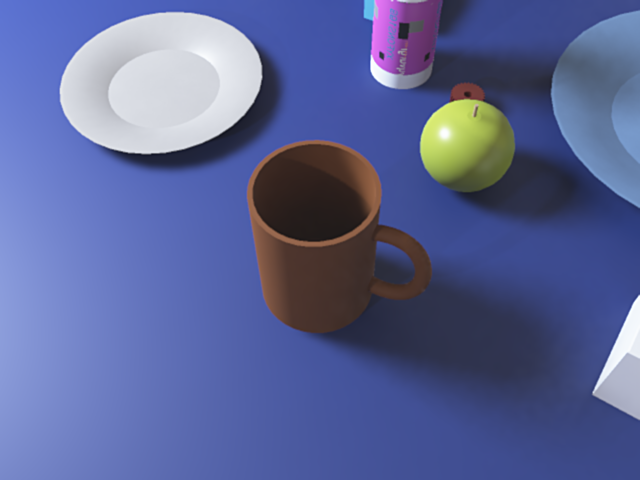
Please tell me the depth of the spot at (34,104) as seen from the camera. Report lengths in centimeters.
57.5
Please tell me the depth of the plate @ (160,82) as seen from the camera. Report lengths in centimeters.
58.1
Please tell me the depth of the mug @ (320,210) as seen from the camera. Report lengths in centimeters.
46.5
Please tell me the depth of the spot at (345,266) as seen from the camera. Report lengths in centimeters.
39.5
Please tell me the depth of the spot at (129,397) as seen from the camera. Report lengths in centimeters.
43.3
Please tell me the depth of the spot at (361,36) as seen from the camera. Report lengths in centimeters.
61.6
